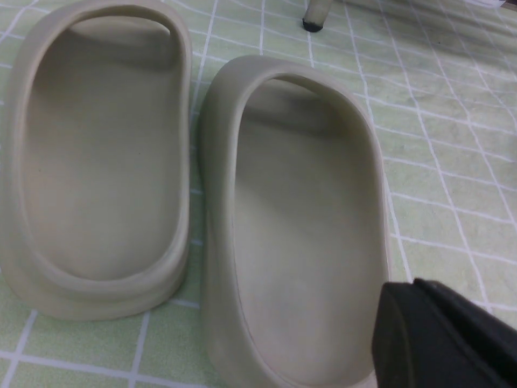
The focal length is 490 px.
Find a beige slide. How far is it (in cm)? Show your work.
Location: (94, 190)
Edge pixels: (1, 158), (188, 161)
Apparent span = √((188 - 1)² + (161 - 158)²) = 187 px
Actual span ≈ 8.6 cm
Distance = focal length · actual span / apparent span = 490 · 8.6 / 187 = 22.5 cm
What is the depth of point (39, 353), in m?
0.200
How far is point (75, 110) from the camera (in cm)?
28.2
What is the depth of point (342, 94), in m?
0.254
